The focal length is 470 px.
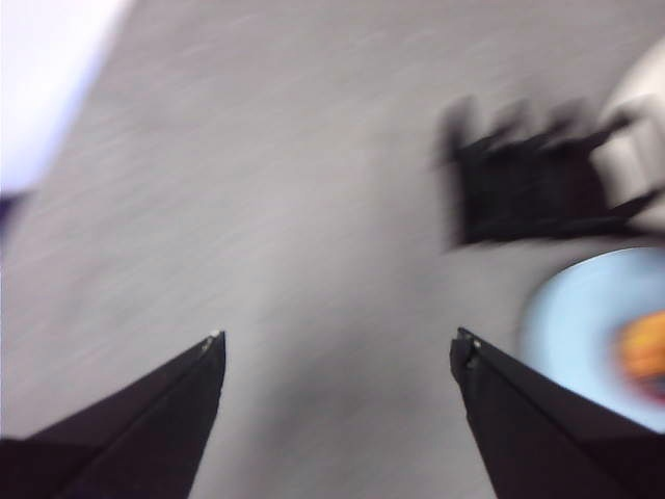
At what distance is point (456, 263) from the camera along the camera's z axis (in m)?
0.46

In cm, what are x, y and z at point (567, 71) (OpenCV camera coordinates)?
(30.1, -23.7, 62.7)

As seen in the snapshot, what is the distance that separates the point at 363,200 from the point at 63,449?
1.483 feet

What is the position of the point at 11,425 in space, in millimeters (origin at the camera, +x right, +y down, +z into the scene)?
(-268, 143, 384)

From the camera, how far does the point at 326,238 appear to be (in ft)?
1.57

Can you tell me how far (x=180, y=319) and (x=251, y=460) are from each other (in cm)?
14.2

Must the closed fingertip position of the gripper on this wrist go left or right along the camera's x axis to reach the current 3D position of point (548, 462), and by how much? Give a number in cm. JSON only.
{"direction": "right", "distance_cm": 3.7}

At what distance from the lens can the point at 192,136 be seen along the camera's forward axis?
0.57 m

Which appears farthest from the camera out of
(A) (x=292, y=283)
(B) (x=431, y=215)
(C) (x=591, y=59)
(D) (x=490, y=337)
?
(C) (x=591, y=59)

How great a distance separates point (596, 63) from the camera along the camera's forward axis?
0.63 metres

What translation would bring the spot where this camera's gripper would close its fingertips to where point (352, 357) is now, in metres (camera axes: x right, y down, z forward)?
(0.011, 0.066, 0.276)

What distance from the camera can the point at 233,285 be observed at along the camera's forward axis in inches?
17.75

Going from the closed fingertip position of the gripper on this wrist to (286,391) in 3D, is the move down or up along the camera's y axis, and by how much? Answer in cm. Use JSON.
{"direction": "down", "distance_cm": 9.1}

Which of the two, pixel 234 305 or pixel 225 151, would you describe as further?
pixel 225 151

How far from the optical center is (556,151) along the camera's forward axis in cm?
51.5

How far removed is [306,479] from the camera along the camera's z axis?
357 mm

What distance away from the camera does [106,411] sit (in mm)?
87

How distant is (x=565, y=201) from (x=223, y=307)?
34.8 cm

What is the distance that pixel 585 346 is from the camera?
0.40 metres

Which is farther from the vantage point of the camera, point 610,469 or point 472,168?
point 472,168

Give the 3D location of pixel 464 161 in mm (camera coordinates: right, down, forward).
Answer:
(133, -94, 503)

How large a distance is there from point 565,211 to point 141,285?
0.42 metres

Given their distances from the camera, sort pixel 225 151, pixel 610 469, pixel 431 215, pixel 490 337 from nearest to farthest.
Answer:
pixel 610 469 < pixel 490 337 < pixel 431 215 < pixel 225 151

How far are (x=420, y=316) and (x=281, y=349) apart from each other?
0.13m

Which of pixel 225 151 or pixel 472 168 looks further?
pixel 225 151

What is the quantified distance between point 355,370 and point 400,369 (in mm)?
38

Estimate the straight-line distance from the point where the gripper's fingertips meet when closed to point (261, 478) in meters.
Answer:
0.28
